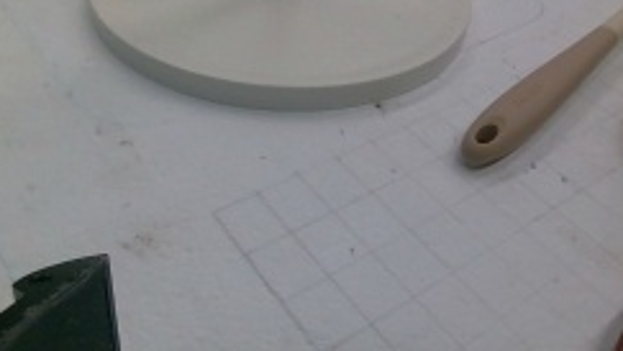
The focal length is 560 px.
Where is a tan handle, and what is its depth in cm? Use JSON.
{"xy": [511, 119], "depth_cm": 24.0}
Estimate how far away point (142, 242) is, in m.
0.201
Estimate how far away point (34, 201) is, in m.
0.209
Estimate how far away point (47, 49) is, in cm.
26.9
